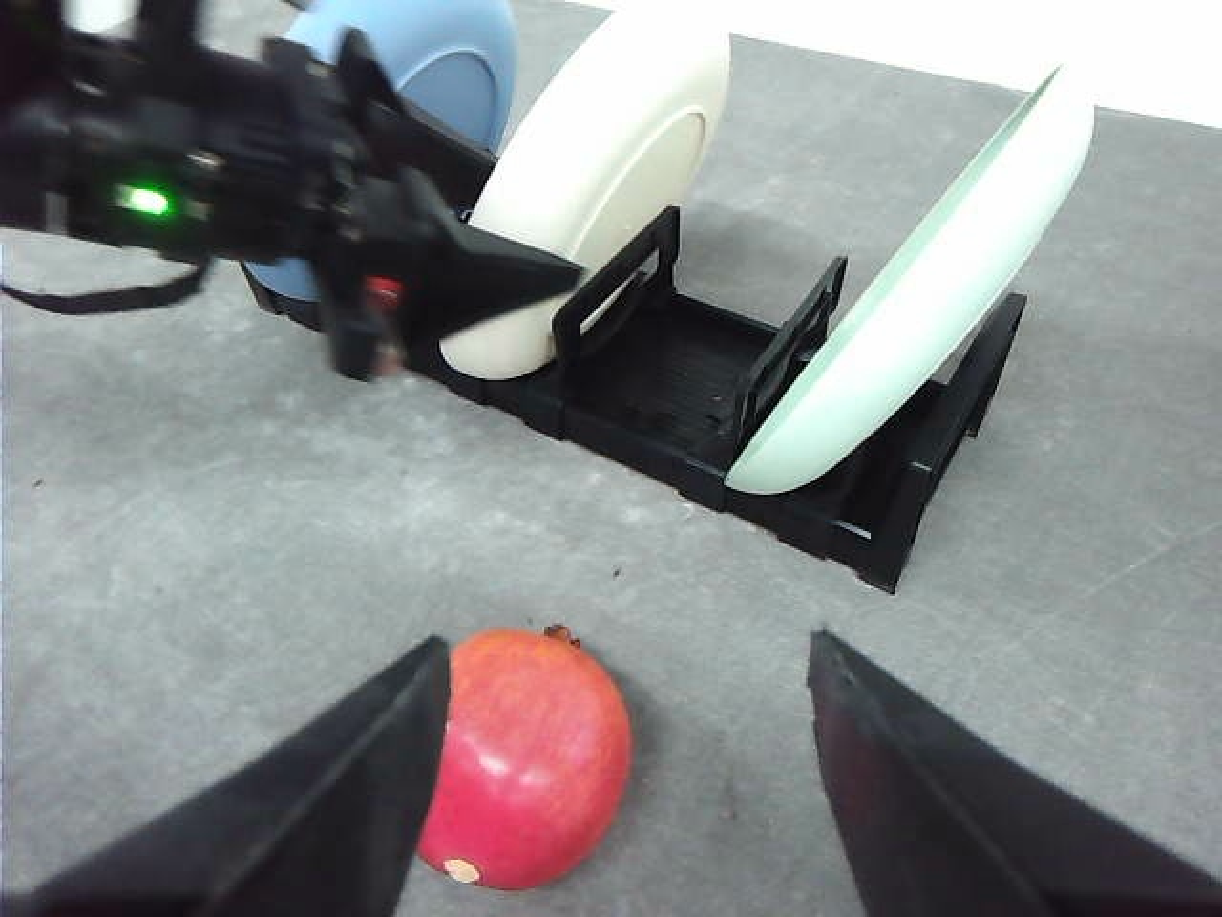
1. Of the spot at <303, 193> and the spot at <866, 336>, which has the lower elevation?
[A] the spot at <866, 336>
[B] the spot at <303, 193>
A
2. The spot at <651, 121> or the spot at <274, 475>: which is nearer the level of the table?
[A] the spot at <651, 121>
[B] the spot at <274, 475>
B
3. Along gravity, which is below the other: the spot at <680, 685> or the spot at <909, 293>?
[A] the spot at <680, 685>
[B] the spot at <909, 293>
A
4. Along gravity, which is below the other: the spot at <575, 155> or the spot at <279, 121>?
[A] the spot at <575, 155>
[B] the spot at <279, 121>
A
